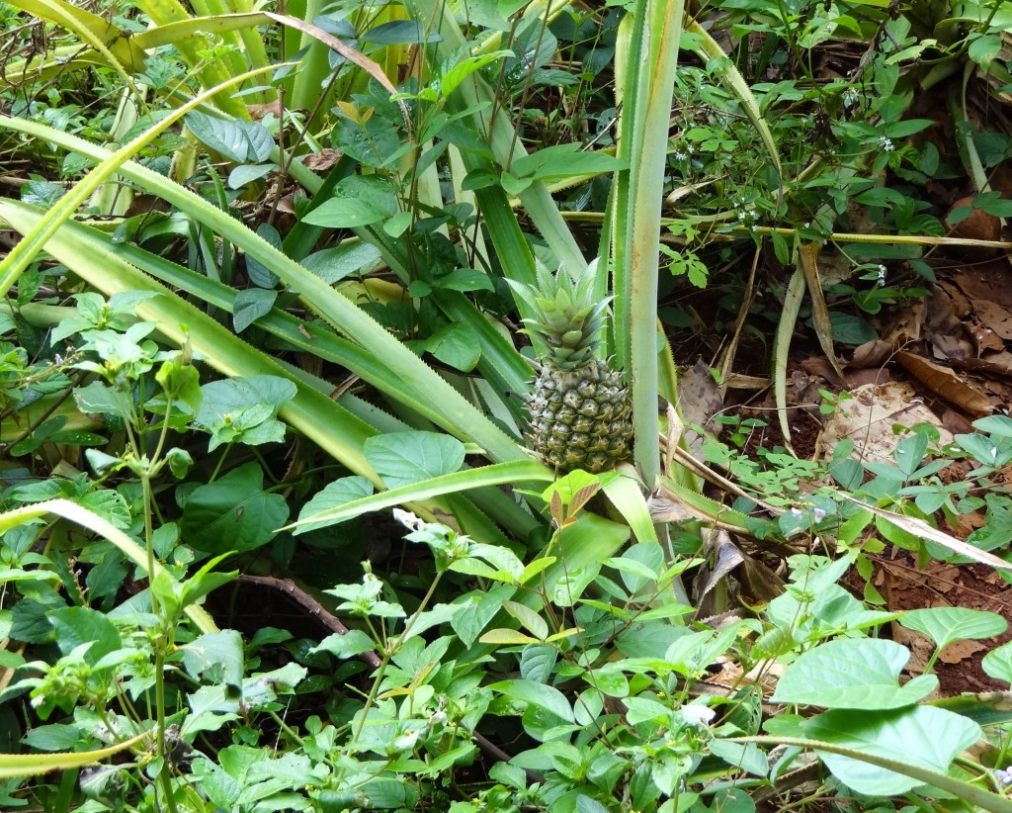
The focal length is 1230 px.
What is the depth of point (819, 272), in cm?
208.9
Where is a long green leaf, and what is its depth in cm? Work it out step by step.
Position in the image: (431, 491)
Edges: (284, 527), (547, 467)
Size in the image = sqrt((547 - 284)^2 + (527 - 467)^2) = 270 px
Physical size: about 28.8 cm
Depth = focal length * physical size / size in the image = 1230 * 28.8 / 270 = 131.2 cm
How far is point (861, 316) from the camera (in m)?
2.060
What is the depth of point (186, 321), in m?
1.504
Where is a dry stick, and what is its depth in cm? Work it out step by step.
Position in the image: (367, 655)
Edges: (242, 573), (543, 779)
Size in the image = sqrt((543 - 242)^2 + (779 - 573)^2) = 365 px
Physical size: about 40.7 cm
Depth = focal length * physical size / size in the image = 1230 * 40.7 / 365 = 137.2 cm
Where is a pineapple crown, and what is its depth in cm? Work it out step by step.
Position in the image: (563, 316)
Edges: (541, 265), (583, 366)
Size in the image = sqrt((583 - 541)^2 + (366 - 265)^2) = 109 px
Physical size: about 12.3 cm
Depth = focal length * physical size / size in the image = 1230 * 12.3 / 109 = 138.8 cm
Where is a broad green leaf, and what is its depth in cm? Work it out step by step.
Position in the image: (890, 742)
Edges: (817, 751), (981, 734)
Size in the image = sqrt((981 - 817)^2 + (751 - 734)^2) = 165 px
Physical size: about 13.2 cm
Depth = focal length * physical size / size in the image = 1230 * 13.2 / 165 = 98.4 cm
